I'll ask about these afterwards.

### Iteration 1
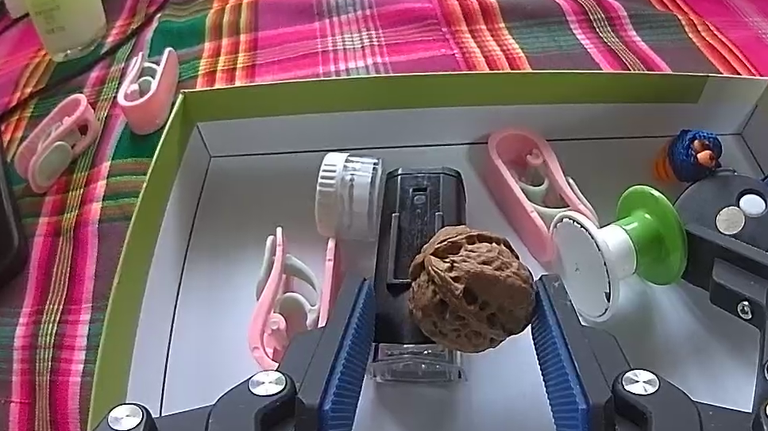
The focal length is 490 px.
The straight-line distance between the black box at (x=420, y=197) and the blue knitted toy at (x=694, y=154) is 10.1 centimeters.

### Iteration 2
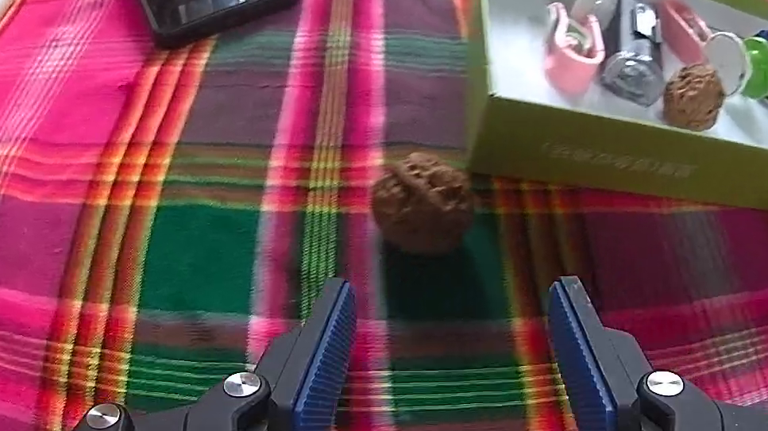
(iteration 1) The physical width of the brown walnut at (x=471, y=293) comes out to 2.7 centimeters.
